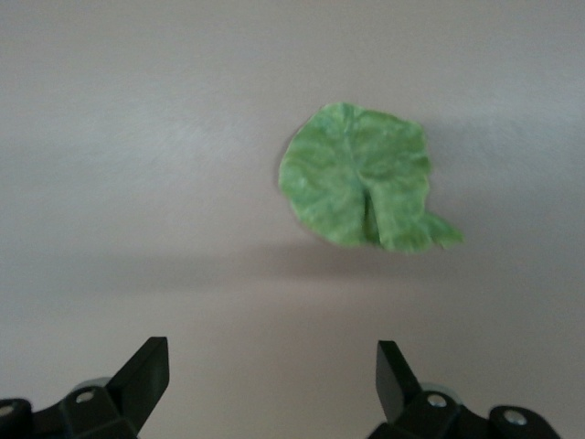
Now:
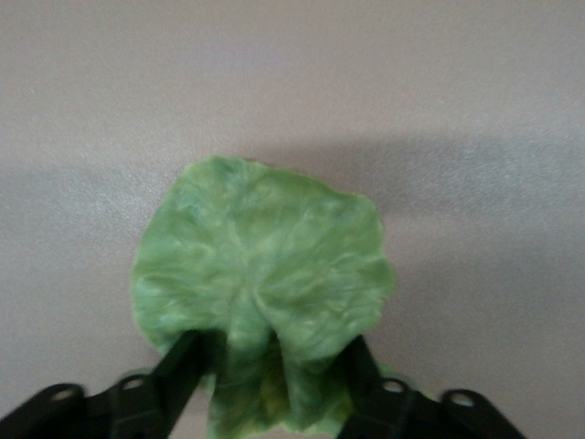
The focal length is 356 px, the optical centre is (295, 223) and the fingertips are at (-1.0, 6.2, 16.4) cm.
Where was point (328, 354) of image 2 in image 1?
[397, 200]
